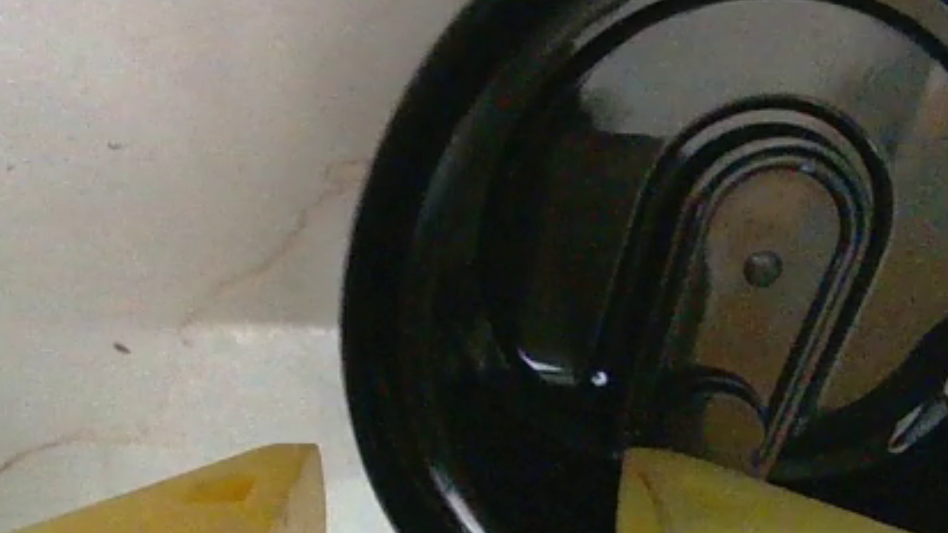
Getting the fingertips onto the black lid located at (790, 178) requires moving 33 mm to the right, 28 mm up and 16 mm forward.
